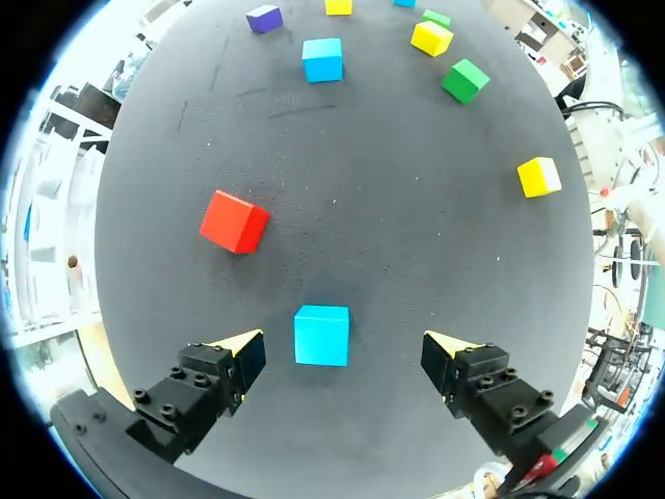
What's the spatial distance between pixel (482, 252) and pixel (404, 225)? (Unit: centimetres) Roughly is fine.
Around 7 cm
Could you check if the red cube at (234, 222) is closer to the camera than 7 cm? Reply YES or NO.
NO
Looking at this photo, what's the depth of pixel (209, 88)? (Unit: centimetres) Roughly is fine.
Around 14 cm
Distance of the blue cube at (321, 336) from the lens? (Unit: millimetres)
Around 115 mm
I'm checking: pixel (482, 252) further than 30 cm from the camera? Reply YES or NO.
NO
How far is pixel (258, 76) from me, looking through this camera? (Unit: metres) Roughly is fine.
Around 0.14 m
